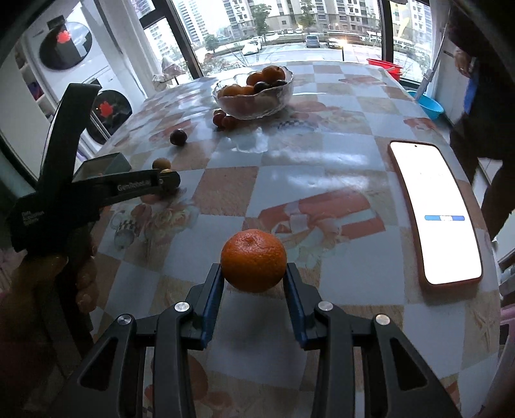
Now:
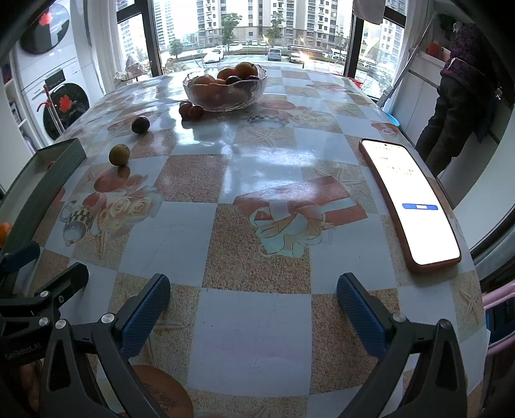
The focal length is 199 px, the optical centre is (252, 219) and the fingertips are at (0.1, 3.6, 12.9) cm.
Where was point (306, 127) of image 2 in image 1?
[334, 131]
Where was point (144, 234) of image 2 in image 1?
[183, 243]
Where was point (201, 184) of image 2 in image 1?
[232, 198]
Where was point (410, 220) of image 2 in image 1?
[429, 234]
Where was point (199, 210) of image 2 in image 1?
[229, 223]
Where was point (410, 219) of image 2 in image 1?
[430, 232]
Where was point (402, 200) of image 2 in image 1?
[425, 211]
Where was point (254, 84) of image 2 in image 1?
[279, 90]
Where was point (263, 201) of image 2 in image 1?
[285, 214]
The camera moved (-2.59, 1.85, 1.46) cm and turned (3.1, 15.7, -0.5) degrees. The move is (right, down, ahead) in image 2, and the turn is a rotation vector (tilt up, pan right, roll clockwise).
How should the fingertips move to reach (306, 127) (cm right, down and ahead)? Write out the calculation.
In image 1: (334, 131)
Lens distortion: too large to triangulate
Estimated depth: about 21.7 cm
Right of the camera: about 6.6 cm
Down from the camera: about -11.2 cm
Offset = (right, down, depth) - fingertips = (6.6, -11.2, 21.7) - (0.1, 3.6, 12.9) = (6.5, -14.8, 8.8) cm
If I closed now, would that point be between the fingertips? no
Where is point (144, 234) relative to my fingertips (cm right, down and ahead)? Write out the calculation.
In image 1: (183, 243)
Lens distortion: too large to triangulate
Estimated depth: about 13.2 cm
Right of the camera: about -8.0 cm
Down from the camera: about 1.1 cm
Offset = (right, down, depth) - fingertips = (-8.0, 1.1, 13.2) - (0.1, 3.6, 12.9) = (-8.1, -2.5, 0.3) cm
If I closed now, would that point be between the fingertips? no
